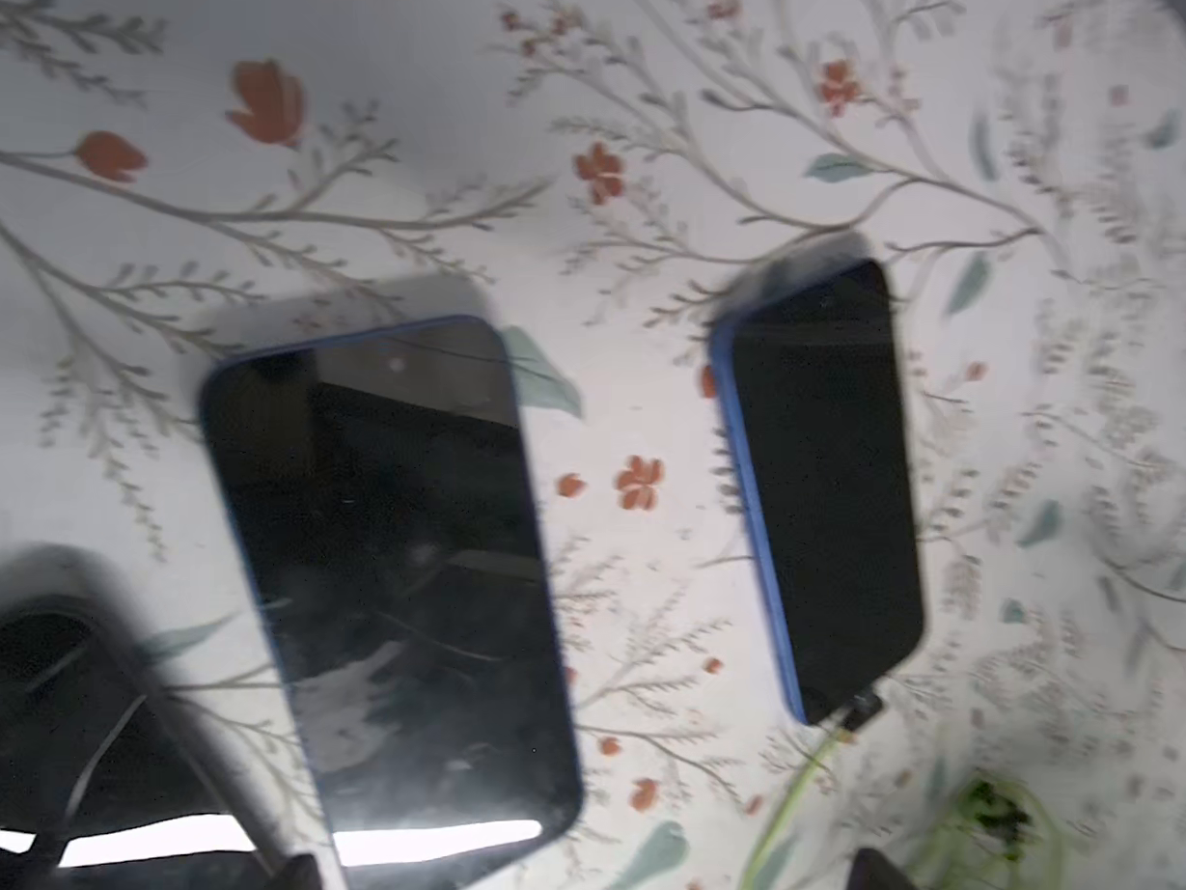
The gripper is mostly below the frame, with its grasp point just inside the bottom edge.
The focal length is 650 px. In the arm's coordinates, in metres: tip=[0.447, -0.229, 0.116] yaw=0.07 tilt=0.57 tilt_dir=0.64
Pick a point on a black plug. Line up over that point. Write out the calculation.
Black plug: at (862, 709)
Spot straight below the gripper: (422, 666)
Error right in the image ≈ 0.172 m
Error up in the image ≈ -0.049 m
Image right, in the arm's axes = (cos(yaw), sin(yaw)) = (cos(0.07), sin(0.07)) = (0.998, 0.070)
Image up, in the arm's axes = (-sin(yaw), cos(yaw)) = (-0.070, 0.998)
Move = error right × image right + error up × image up = 0.172 × (0.998, 0.070) + (-0.049) × (-0.070, 0.998) = (0.175, -0.037) m
New position = tip + move = (0.447, -0.229) + (0.175, -0.037) = (0.622, -0.266) m
Length of the move = √(0.175² + (-0.037)²) = 0.179 m
Lined up already (within 0.02 m)? 0.179 ≥ 0.02, so no
